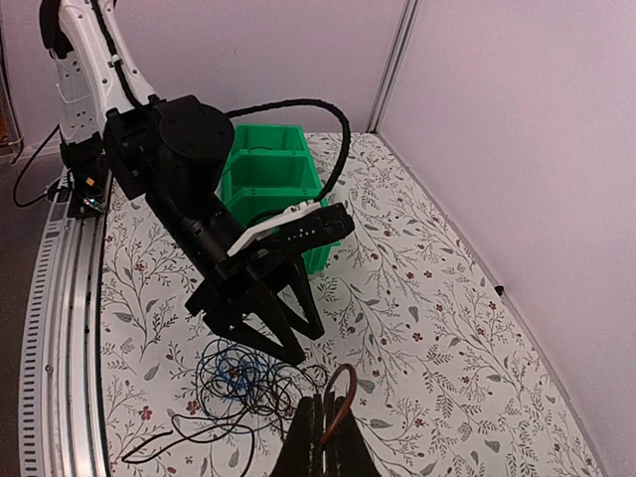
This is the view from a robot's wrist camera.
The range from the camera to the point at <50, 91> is 0.579 meters.
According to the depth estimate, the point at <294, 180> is 0.692 meters from the camera.
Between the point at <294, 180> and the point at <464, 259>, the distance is 0.391 meters.
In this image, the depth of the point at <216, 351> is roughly 0.432 meters.
